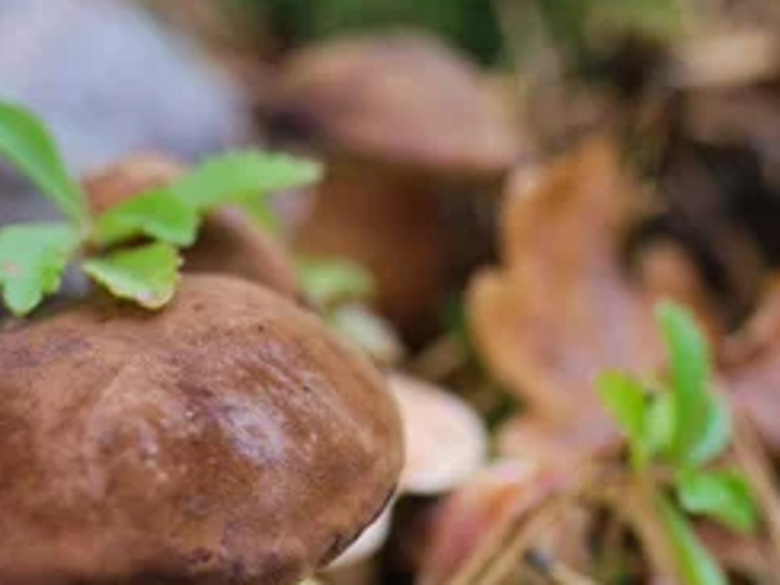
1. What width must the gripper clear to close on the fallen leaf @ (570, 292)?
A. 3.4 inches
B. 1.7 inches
B.
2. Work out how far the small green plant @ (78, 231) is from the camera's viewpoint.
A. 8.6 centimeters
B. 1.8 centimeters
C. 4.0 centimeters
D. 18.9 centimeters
D.
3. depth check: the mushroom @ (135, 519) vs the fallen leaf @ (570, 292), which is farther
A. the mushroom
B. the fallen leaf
B.
